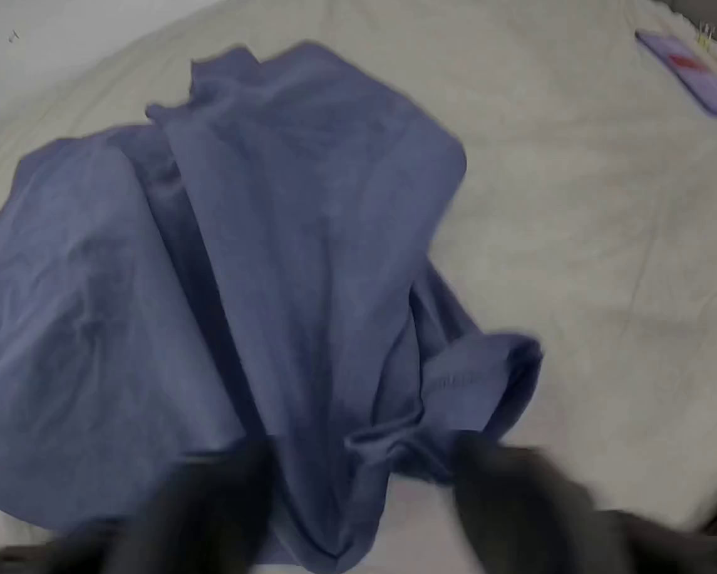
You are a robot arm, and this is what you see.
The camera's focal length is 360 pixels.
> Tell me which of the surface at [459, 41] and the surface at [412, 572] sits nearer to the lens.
The surface at [412, 572]
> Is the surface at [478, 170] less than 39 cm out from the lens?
Yes
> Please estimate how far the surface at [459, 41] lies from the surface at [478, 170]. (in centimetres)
20.1 cm
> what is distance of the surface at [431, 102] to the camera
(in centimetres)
25.1 cm
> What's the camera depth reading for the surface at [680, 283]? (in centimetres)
14.7 cm
